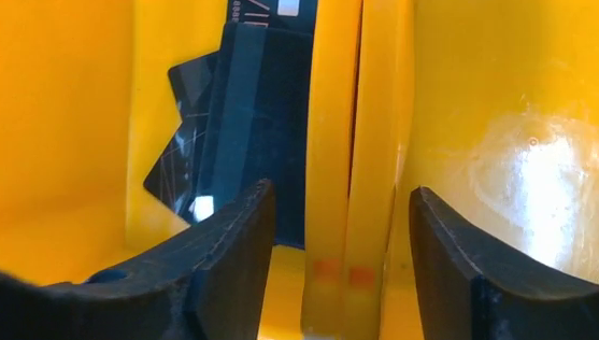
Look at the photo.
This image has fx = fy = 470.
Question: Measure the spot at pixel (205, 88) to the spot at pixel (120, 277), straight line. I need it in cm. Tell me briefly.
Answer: Close to 13.2 cm.

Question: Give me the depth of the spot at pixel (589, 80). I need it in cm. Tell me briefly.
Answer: 16.2 cm from the camera.

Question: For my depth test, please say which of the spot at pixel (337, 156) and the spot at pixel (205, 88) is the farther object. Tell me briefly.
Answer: I'd go with the spot at pixel (205, 88).

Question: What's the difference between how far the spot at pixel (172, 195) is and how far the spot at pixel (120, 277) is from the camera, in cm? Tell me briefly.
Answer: Depth difference is 13.1 cm.

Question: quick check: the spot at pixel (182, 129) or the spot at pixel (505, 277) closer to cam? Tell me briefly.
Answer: The spot at pixel (505, 277).

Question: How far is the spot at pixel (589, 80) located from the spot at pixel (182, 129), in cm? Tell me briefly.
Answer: About 16.5 cm, straight-line.

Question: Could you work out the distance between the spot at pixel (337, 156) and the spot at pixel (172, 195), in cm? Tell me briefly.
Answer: The distance is about 10.8 cm.

